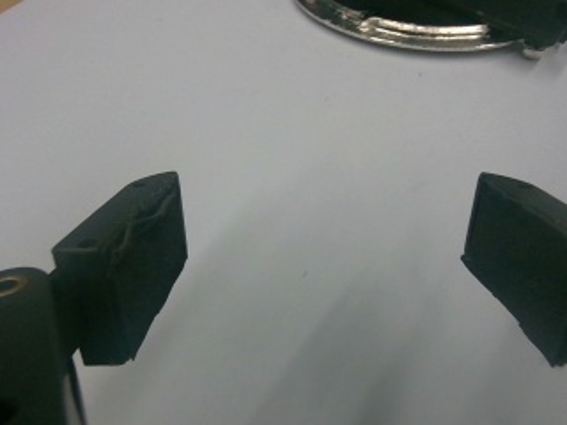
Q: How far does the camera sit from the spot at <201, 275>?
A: Roughly 16 centimeters
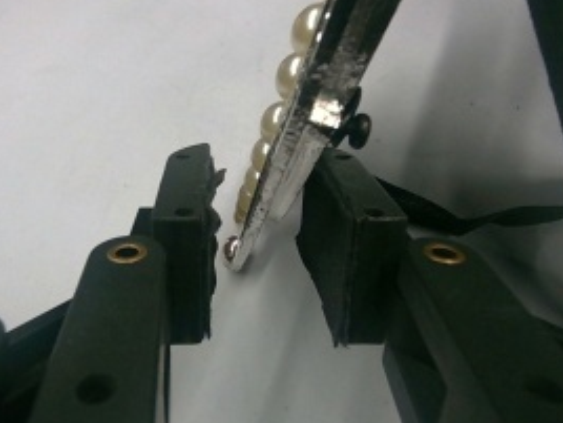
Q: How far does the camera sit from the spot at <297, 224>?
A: Roughly 16 centimeters
